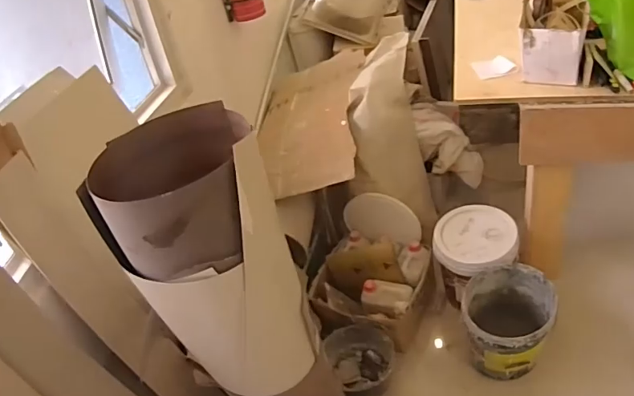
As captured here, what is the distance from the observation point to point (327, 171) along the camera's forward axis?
167.4 cm

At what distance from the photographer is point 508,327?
1.51 metres

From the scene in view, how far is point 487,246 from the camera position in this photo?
1.57m

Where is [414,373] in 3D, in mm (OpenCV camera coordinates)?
(325, 616, 1610)

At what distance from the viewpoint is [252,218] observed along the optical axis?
81.0cm

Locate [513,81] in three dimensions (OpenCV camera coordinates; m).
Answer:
(0.611, -0.361, 1.420)

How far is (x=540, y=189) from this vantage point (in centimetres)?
143.3

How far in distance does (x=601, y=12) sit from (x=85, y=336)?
1.74m

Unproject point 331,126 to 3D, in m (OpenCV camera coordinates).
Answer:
(0.049, -0.252, 1.733)

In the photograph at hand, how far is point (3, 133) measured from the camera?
0.94 meters

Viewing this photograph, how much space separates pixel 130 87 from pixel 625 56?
1.64 metres

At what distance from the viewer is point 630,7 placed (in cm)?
111.1

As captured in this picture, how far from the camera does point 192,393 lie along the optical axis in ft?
4.57

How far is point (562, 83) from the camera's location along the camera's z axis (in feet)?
4.41
